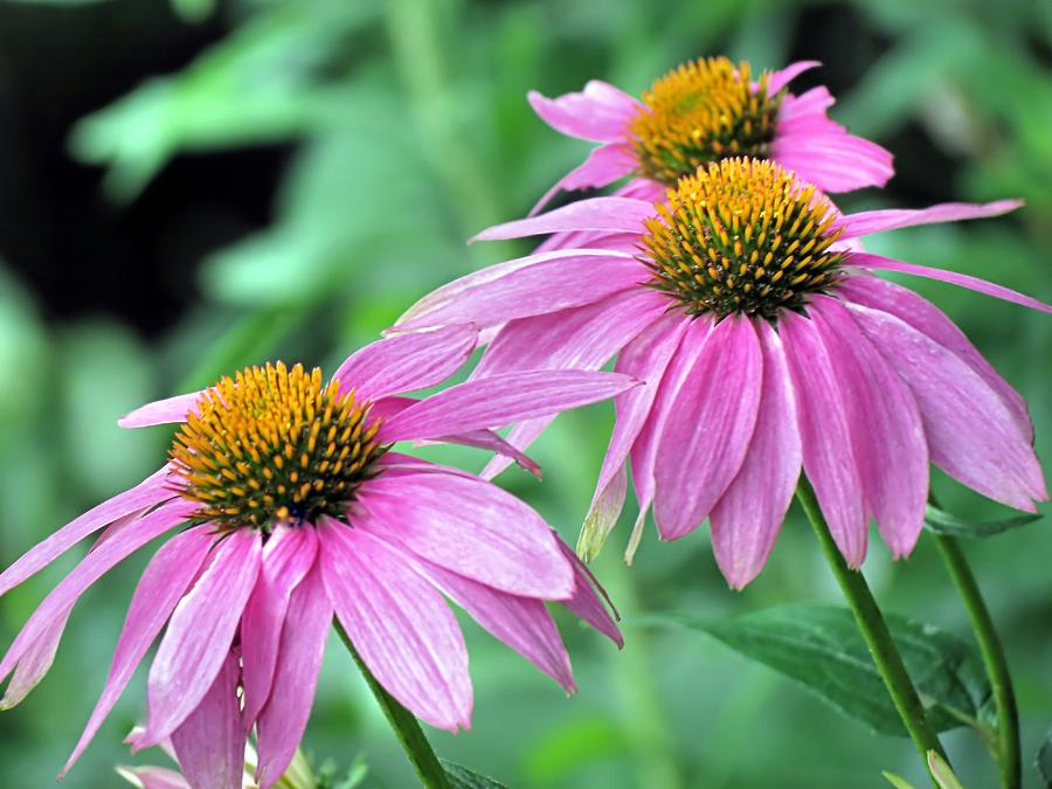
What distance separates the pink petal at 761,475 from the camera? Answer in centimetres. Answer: The estimated depth of the pink petal at 761,475 from the camera is 31 centimetres.
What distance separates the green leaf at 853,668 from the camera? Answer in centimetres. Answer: The estimated depth of the green leaf at 853,668 from the camera is 38 centimetres.
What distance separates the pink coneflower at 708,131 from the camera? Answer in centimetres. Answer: The estimated depth of the pink coneflower at 708,131 from the camera is 40 centimetres.
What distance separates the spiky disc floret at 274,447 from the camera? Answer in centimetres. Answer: The estimated depth of the spiky disc floret at 274,447 from the camera is 33 centimetres.
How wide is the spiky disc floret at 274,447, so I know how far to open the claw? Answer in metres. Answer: Edge to edge, the spiky disc floret at 274,447 spans 0.03 metres.
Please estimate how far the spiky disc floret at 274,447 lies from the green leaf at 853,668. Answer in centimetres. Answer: The vector from the spiky disc floret at 274,447 to the green leaf at 853,668 has a length of 11 centimetres.
